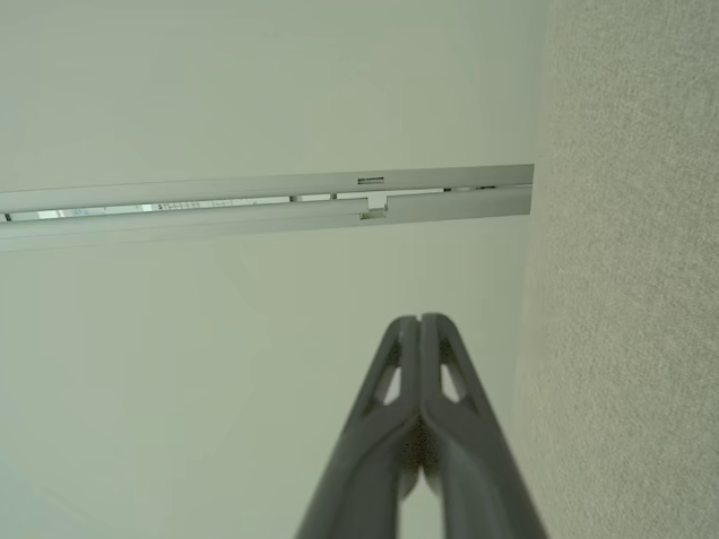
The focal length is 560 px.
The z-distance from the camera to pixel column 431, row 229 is 78.1 cm.
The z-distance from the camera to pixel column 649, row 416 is 24.5 cm.
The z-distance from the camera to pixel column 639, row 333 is 25.1 cm.
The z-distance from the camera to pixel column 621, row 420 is 27.2 cm.
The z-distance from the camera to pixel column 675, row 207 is 21.9 cm.
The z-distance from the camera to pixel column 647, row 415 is 24.7 cm.
